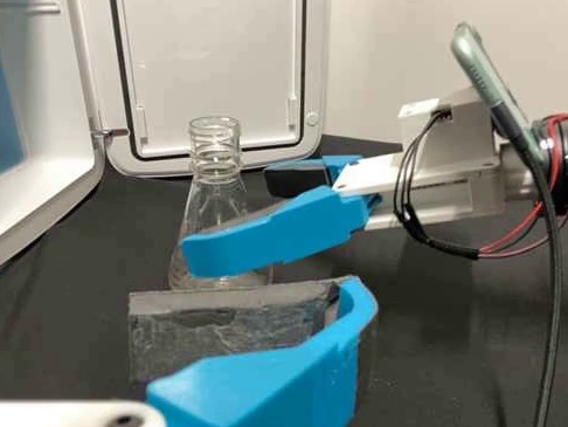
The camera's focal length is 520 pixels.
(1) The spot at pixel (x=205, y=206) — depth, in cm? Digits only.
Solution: 35.7
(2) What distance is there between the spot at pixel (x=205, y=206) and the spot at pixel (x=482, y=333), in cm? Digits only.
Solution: 21.2
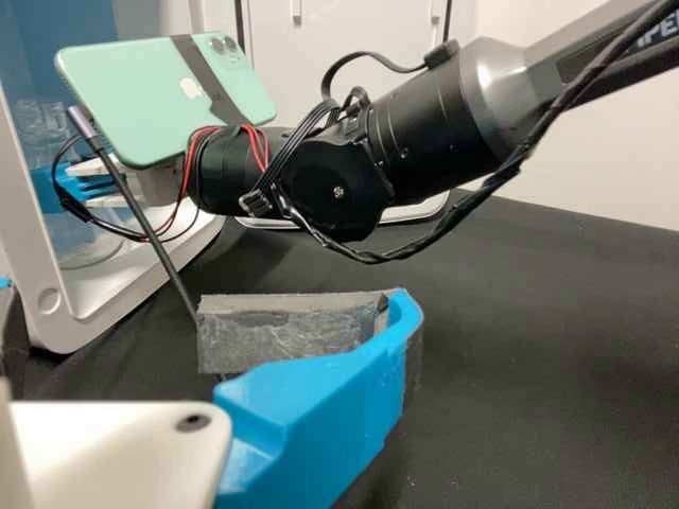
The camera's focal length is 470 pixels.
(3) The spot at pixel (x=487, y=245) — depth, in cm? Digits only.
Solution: 55.2
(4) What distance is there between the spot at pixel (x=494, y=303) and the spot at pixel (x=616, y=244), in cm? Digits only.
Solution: 21.5
